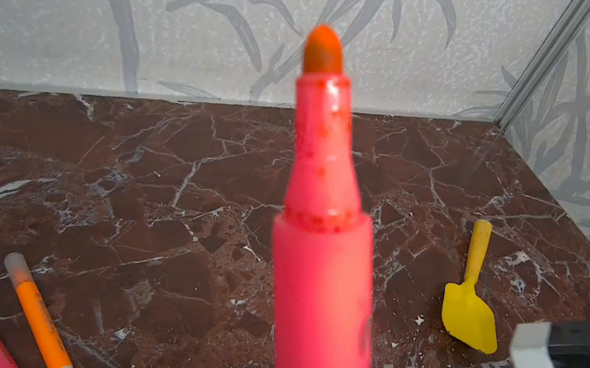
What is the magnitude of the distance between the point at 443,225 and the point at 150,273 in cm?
41.8

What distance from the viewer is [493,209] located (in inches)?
24.06

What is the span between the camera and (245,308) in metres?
0.411

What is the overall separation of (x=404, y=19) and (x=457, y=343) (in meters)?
0.508

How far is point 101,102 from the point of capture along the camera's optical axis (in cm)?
57.7

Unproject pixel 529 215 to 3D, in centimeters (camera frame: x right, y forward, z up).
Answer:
(42.2, 62.2, -5.3)

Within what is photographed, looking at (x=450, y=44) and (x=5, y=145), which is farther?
(x=450, y=44)

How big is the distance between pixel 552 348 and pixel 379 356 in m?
0.241

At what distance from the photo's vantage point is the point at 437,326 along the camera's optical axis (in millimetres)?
442

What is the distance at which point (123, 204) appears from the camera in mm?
467

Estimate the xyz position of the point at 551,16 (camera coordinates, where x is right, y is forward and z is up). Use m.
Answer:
(0.528, 0.699, 0.322)

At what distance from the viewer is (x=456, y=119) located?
2.718 feet

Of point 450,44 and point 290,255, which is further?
point 450,44

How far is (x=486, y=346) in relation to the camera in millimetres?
413

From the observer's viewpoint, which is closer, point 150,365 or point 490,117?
point 150,365

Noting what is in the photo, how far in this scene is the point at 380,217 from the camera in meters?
0.541

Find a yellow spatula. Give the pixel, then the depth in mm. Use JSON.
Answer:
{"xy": [469, 301], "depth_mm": 469}

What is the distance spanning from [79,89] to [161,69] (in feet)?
0.398
